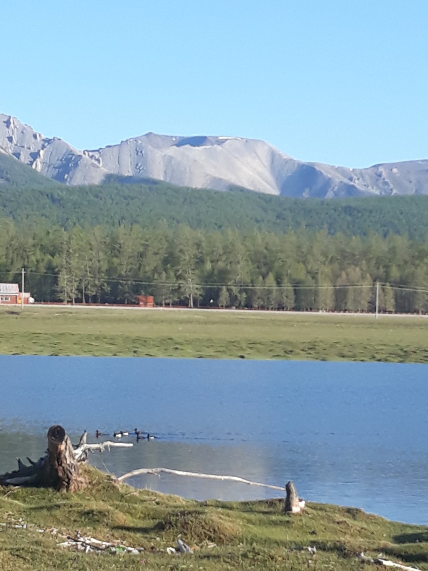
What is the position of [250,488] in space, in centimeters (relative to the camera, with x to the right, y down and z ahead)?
(79, 436, 2061)

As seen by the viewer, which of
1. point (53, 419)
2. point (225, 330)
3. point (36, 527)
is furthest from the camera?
point (225, 330)

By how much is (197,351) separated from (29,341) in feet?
36.0

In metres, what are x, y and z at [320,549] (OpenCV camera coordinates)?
(1.48, 3.68, 13.37)

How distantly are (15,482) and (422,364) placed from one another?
151 ft

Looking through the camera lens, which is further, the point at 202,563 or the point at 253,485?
the point at 253,485

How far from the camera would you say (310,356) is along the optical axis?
61.1m

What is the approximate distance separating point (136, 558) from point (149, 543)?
1.39 meters

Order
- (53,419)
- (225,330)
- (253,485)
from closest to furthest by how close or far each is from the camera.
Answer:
(253,485), (53,419), (225,330)

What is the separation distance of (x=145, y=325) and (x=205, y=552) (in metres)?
67.2

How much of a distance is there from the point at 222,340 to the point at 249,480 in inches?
1850

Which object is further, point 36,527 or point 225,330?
point 225,330

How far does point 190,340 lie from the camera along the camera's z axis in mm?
65750

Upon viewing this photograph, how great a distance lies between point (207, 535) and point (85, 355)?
43.6 meters

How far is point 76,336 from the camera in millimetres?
65500

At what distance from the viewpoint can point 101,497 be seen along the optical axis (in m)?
16.1

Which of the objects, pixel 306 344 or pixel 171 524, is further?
pixel 306 344

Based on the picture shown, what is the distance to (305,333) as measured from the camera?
77562 millimetres

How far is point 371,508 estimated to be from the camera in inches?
766

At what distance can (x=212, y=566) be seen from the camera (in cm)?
1170

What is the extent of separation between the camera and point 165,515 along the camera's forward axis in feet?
49.4

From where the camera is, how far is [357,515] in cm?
1714

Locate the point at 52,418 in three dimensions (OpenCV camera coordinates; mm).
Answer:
(-5188, 4244, 30719)
